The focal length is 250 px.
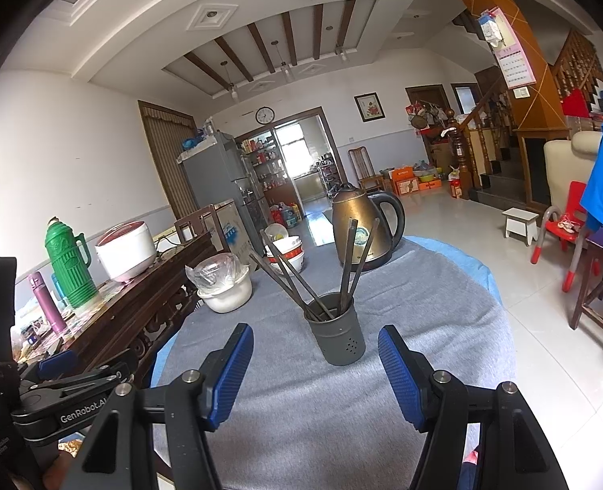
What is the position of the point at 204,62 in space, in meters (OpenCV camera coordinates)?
(-1.284, -2.400, 2.387)

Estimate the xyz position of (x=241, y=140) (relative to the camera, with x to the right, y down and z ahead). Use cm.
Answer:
(-121.6, -210.0, 453.6)

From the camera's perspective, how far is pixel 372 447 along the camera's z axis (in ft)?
0.687

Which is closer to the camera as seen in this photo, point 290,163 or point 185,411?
point 185,411

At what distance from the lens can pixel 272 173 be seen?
4770 mm

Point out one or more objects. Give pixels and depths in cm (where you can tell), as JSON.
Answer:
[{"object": "dark holder", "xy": [341, 335], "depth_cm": 34.7}, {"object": "bronze kettle", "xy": [363, 228]}]

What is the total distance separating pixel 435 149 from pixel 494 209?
261.2cm

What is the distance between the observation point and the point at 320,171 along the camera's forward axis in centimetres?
490.1

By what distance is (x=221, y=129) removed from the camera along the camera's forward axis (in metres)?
4.450

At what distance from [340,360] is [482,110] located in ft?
11.681

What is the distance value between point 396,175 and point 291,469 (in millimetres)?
4538

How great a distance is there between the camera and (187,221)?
1813mm

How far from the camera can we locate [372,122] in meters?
4.325

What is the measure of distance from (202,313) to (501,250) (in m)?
1.947

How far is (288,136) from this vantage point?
4.615m

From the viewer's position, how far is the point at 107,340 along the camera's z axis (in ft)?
1.477

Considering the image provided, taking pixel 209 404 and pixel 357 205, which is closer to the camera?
pixel 209 404

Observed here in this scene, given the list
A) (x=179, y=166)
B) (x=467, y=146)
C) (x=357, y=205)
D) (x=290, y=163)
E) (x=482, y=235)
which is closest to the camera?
(x=357, y=205)
